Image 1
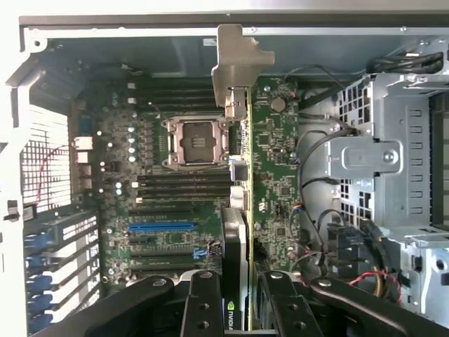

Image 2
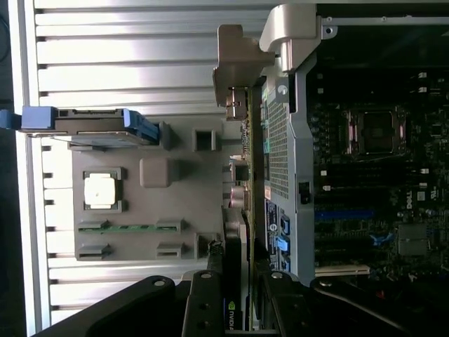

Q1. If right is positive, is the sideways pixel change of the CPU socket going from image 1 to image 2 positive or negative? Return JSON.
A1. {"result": "positive"}

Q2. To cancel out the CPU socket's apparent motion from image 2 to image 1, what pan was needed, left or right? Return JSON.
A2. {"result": "left"}

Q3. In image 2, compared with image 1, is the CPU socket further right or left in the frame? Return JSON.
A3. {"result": "right"}

